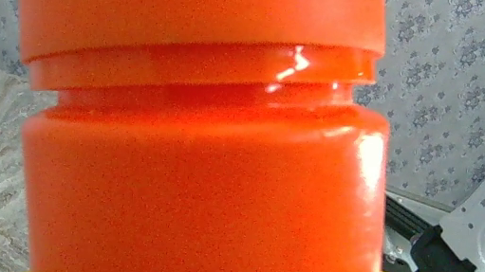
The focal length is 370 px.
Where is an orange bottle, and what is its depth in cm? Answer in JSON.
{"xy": [206, 159], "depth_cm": 4.4}
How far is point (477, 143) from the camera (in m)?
0.68
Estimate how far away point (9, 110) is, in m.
0.57
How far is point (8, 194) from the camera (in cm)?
44.7
